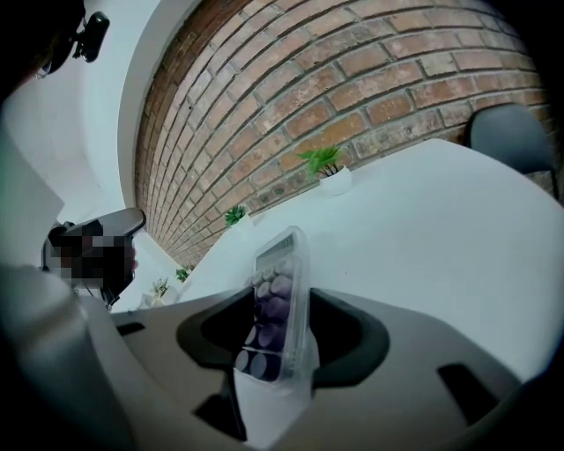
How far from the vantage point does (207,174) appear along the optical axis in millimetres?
435

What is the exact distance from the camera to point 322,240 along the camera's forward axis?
17.4 centimetres

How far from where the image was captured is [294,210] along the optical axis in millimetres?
304

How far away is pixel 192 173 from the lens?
0.451 m

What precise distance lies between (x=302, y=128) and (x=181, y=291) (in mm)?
565

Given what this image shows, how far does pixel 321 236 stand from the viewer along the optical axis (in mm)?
181

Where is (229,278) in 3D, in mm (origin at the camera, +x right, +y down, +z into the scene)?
(-100, 107, 234)

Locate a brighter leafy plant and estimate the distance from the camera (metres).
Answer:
(323,161), 0.204 metres

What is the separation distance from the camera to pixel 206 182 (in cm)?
45.9

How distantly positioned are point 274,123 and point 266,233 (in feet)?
0.868

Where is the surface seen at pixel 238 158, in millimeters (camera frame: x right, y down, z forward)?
(-129, -190, 362)

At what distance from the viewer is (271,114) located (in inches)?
10.32

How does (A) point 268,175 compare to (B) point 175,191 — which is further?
(B) point 175,191

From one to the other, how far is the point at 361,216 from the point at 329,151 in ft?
0.392

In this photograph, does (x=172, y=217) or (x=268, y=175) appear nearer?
(x=268, y=175)

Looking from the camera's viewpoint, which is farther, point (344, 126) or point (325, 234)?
point (344, 126)

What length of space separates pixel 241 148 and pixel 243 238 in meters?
0.257

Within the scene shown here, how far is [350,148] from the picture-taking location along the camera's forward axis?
26.0cm
